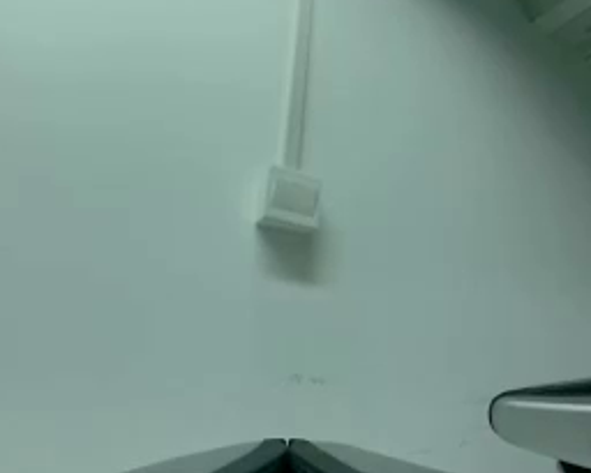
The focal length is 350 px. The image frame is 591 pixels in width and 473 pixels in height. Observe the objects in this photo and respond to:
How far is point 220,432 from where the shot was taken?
17.23 inches

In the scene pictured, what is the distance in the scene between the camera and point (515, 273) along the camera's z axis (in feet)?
2.520

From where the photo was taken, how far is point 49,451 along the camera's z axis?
344 millimetres

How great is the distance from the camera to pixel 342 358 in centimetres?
53.6

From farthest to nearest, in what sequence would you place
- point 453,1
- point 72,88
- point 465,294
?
point 453,1 > point 465,294 > point 72,88

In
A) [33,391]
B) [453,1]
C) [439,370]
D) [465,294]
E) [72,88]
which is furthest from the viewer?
[453,1]

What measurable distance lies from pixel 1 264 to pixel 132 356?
8.47 inches

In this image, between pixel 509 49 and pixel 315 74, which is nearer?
pixel 315 74

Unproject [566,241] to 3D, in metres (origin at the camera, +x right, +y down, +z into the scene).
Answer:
(0.825, 0.002, 0.916)

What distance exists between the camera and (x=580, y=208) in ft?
3.296

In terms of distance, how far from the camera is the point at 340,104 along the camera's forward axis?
2.094 ft

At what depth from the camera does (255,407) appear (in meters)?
0.465

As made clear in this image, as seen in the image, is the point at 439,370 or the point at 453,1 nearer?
the point at 439,370

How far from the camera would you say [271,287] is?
0.512 m

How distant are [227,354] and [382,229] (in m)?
0.344

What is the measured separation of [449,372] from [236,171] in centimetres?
54.3

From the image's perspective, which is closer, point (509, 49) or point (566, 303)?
point (566, 303)

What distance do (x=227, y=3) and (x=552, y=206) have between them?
1004 mm

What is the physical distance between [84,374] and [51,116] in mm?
367

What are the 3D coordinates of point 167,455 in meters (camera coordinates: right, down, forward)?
(-0.174, 0.297, 0.402)

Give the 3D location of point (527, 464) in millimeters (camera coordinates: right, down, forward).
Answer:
(596, 567, 685)

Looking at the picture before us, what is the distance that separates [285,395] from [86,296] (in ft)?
1.031

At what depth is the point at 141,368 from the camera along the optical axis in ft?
1.368
